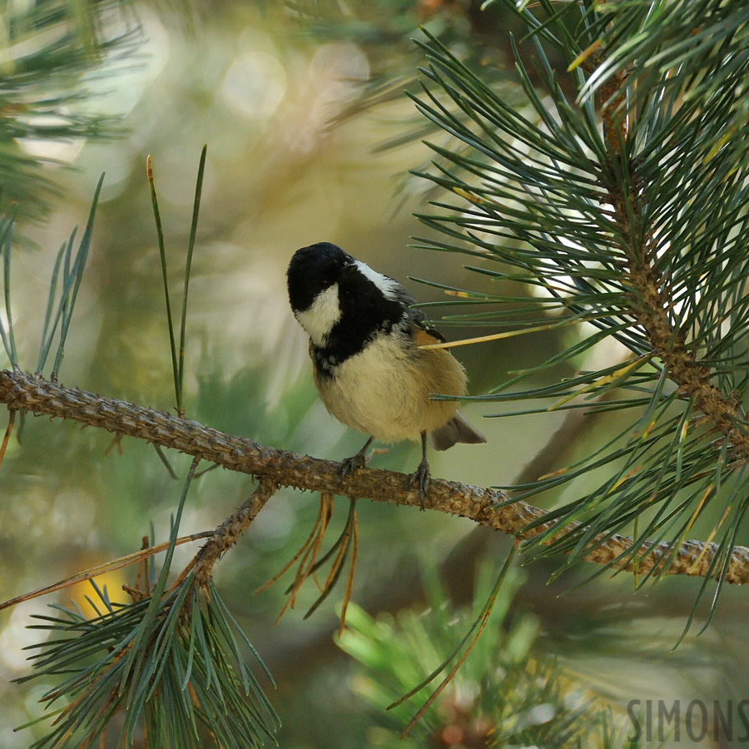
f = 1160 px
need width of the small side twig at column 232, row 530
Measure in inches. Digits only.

0.3

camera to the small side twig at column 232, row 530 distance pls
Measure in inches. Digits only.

14.4

